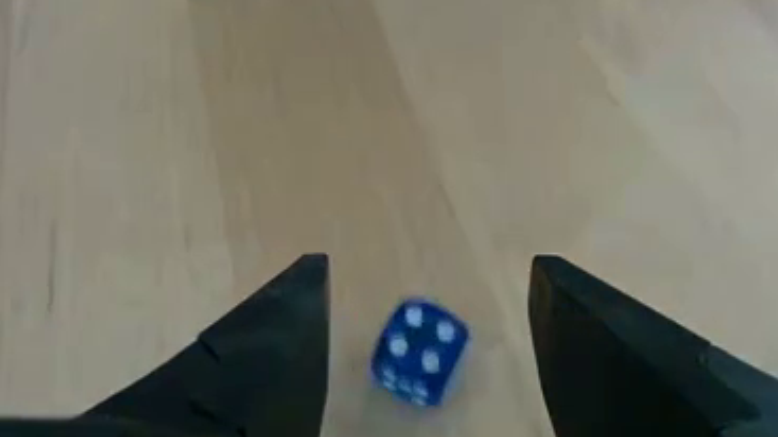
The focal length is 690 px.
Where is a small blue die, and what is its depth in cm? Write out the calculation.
Location: (422, 342)
Edge pixels: (399, 394), (439, 305)
Size in the image = sqrt((439 - 399)^2 + (394 - 305)^2) = 98 px
Actual size: about 1.8 cm
Depth = focal length * actual size / size in the image = 690 * 1.8 / 98 = 12.7 cm
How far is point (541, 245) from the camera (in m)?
0.148
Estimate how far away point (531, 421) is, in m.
0.126
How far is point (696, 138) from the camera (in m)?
0.165
